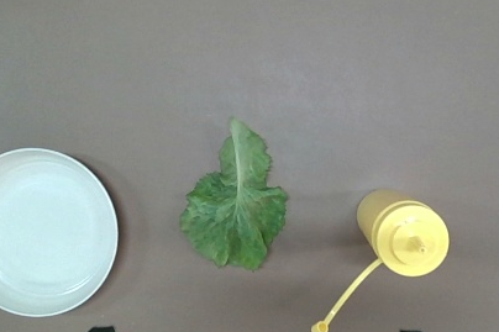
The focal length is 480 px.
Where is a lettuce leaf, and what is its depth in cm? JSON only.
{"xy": [234, 215], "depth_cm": 55.5}
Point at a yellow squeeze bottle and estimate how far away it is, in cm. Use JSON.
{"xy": [406, 233], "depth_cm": 39.5}
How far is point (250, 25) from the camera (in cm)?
56.3
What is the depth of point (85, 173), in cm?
55.6
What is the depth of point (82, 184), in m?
0.565
